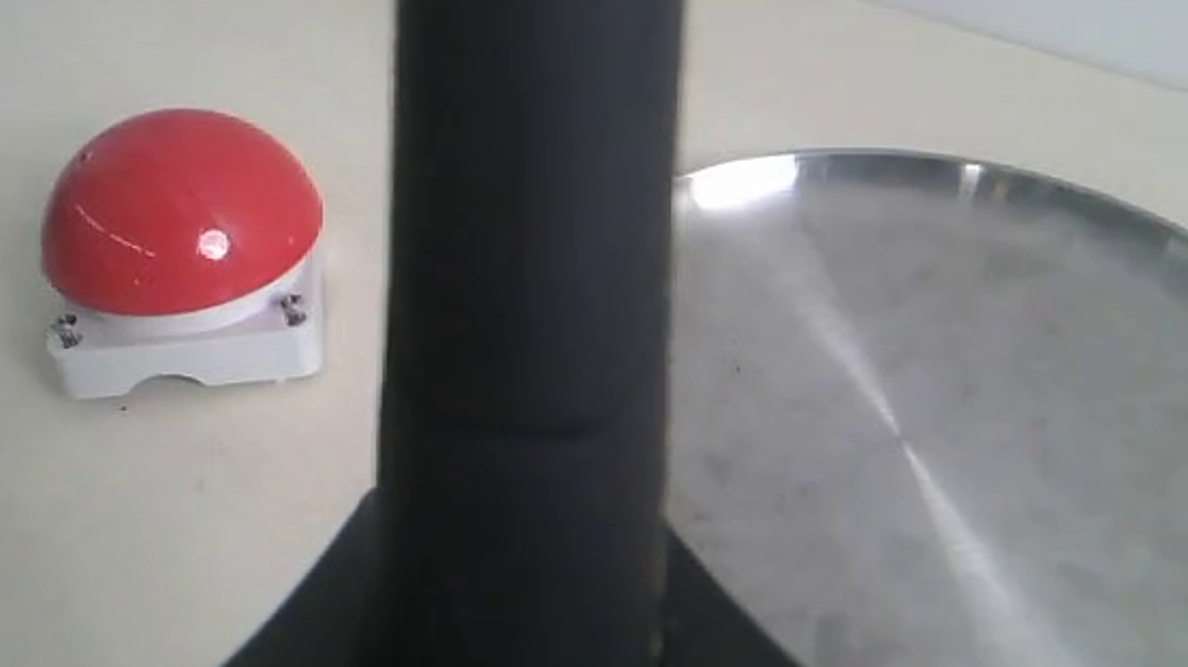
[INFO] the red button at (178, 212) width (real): 8.4cm.
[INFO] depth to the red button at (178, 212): 32.0cm.
